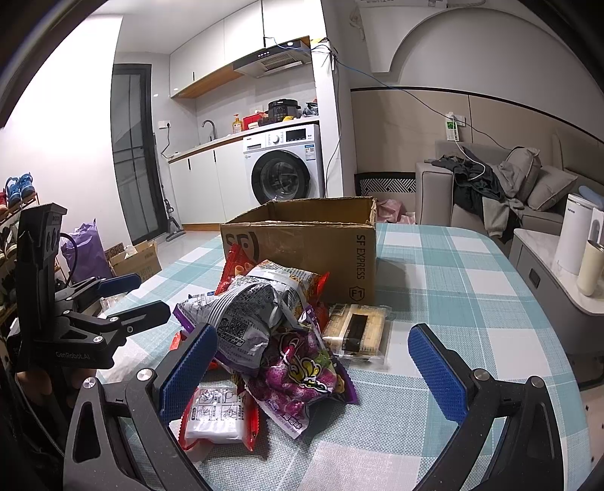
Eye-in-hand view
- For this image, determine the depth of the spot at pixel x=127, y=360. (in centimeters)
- I'd estimate 20.2 centimeters.
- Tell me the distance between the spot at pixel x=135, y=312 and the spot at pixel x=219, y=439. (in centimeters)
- Around 11.0 centimeters, point to point.
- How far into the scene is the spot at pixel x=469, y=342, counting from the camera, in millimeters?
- Roughly 188 millimeters.
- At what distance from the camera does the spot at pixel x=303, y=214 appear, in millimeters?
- The spot at pixel x=303, y=214 sits about 393 millimeters away.
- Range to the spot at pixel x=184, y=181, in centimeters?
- About 204.6 centimeters.
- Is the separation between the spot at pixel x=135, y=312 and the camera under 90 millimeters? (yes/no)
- no
